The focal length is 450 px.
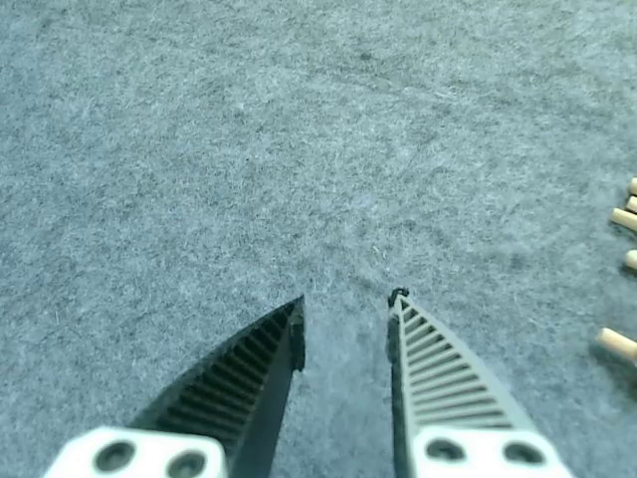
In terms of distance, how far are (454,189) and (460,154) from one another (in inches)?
0.59

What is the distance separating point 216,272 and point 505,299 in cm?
10.9

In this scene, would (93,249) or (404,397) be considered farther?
(93,249)

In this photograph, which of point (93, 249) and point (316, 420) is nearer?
point (316, 420)

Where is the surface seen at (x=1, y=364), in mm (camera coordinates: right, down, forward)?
(-135, 55, 192)

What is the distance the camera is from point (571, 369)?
0.14 metres

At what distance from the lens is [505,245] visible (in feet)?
0.52

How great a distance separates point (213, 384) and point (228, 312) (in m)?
0.08

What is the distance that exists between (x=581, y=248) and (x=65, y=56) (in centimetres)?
27.3

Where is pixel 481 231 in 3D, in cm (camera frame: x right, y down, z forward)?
(5.9, -0.2, 16.2)

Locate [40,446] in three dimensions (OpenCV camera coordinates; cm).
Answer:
(-10.8, 8.2, 17.5)

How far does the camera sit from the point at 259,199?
190 mm

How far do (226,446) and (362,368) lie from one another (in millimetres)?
84

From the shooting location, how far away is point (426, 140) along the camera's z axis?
17.9 centimetres

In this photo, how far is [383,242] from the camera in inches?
6.66

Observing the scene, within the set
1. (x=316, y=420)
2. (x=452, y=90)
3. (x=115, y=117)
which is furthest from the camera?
(x=115, y=117)

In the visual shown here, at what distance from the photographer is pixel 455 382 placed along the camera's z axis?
0.09m

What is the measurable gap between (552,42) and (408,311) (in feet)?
0.44

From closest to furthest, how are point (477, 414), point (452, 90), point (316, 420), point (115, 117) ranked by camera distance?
point (477, 414) → point (316, 420) → point (452, 90) → point (115, 117)

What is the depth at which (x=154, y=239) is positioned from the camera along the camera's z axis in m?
0.20

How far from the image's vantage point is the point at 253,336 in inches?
4.54

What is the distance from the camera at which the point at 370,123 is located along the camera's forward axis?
18.9 centimetres

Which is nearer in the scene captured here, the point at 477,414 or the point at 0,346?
the point at 477,414
